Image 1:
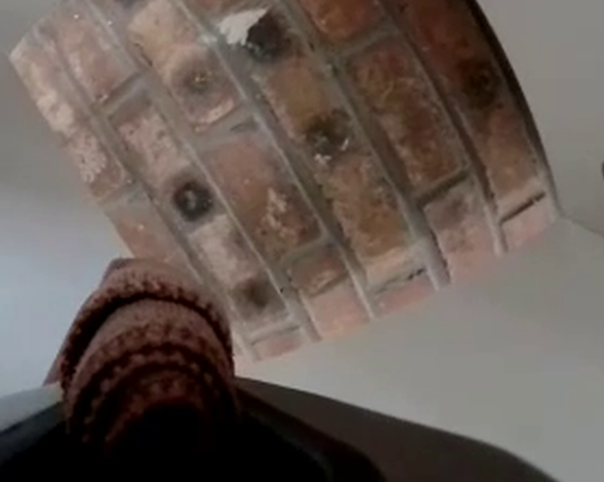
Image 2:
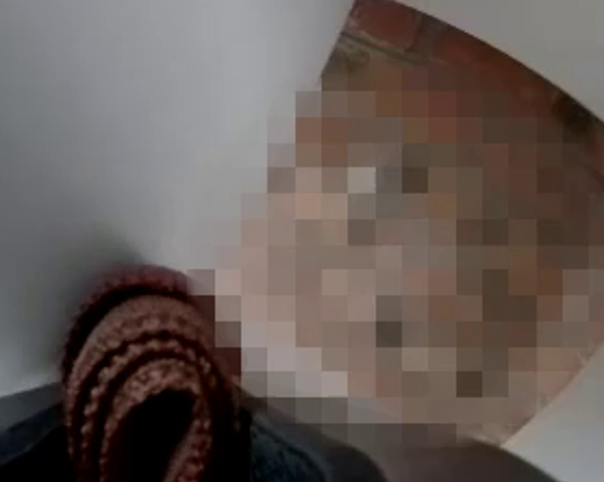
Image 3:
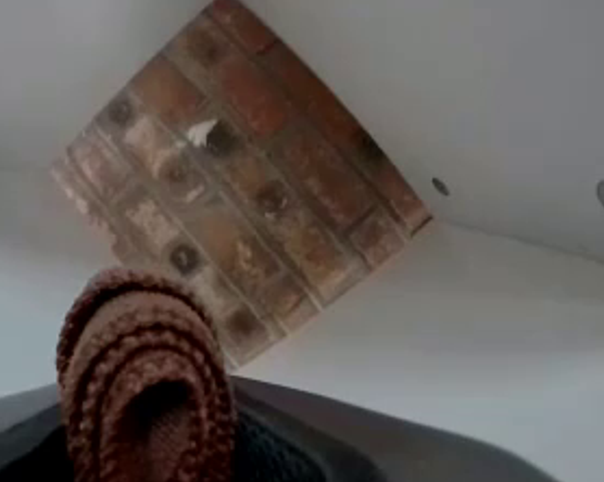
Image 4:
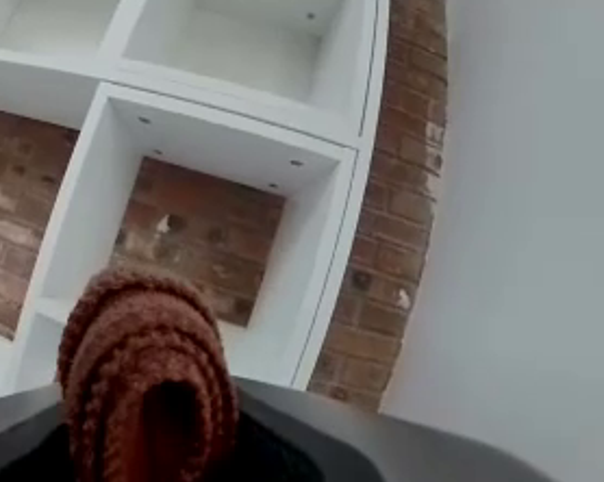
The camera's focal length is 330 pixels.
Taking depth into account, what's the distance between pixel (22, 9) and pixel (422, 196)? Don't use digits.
thirty-nine inches
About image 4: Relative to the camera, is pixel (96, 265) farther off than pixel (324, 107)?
no
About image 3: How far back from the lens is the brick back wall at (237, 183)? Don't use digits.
fourteen inches
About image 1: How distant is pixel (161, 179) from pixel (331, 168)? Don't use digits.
five inches
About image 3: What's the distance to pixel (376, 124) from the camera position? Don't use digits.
ten inches
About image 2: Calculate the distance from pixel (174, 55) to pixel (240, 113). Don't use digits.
two inches
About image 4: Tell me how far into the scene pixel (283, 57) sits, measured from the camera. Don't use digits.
twenty-four inches
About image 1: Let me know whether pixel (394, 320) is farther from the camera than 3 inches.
yes
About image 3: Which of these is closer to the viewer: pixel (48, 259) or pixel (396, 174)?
pixel (48, 259)
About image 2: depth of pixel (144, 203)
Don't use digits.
four inches
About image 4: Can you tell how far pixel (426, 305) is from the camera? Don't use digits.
twenty-seven inches
